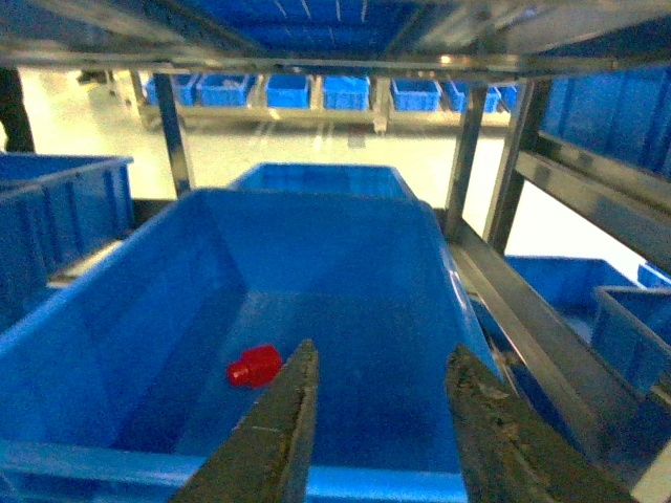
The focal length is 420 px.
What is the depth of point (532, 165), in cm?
85.3
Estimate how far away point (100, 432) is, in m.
0.362
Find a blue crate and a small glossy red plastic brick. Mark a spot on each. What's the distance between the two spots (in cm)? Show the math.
Blue crate: at (117, 393), depth ≈ 38.9 cm
Small glossy red plastic brick: at (259, 364), depth ≈ 46.4 cm
Difference in the image plane ≈ 11.7 cm
Depth difference = 46.4 − 38.9 = 7.5 cm
Distance = √(difference in the image plane² + depth difference²) = √(11.7² + 7.5²) = 13.9 cm
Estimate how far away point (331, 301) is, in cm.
63.0
